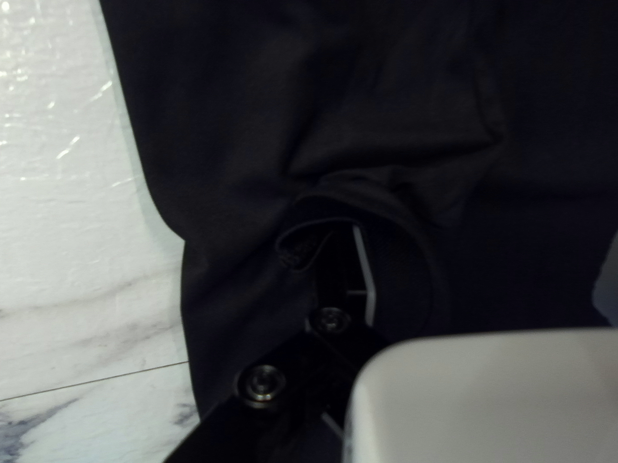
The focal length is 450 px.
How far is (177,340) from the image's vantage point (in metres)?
0.204

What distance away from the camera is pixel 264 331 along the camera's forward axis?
8.14 inches

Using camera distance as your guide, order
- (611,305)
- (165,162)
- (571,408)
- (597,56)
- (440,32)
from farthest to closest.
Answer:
1. (597,56)
2. (440,32)
3. (165,162)
4. (611,305)
5. (571,408)

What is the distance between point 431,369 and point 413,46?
159 millimetres

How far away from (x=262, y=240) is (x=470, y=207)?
0.358ft

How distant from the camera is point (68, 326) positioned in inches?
7.44

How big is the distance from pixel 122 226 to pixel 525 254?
20.1 centimetres

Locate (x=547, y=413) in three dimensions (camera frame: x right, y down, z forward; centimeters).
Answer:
(3.5, 2.7, 6.7)

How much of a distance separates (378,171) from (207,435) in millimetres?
136

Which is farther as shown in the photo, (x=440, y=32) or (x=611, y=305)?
(x=440, y=32)

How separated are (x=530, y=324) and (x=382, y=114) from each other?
0.497ft

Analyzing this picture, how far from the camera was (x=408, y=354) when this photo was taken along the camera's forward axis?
78 millimetres

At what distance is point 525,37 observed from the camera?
0.211 meters

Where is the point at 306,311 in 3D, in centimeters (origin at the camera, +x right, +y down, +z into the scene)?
(-0.1, 3.7, 20.9)

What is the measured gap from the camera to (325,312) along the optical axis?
10.9 centimetres

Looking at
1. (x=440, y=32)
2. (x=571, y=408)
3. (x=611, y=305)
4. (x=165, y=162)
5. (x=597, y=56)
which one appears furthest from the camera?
(x=597, y=56)

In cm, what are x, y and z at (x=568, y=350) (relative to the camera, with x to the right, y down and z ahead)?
(4.4, 2.0, 7.8)

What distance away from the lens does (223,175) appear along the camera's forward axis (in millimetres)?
177

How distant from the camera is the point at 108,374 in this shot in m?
0.199

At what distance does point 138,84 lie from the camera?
0.163 meters

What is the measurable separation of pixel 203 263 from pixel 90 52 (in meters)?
0.090

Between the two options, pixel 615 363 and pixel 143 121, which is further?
pixel 143 121

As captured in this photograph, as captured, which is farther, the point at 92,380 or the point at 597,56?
the point at 597,56
